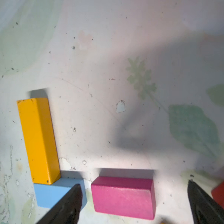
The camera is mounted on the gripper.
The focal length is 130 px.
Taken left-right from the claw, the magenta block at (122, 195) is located 0.3 in left.
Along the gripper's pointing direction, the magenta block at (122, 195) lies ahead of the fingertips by 0.4 in.
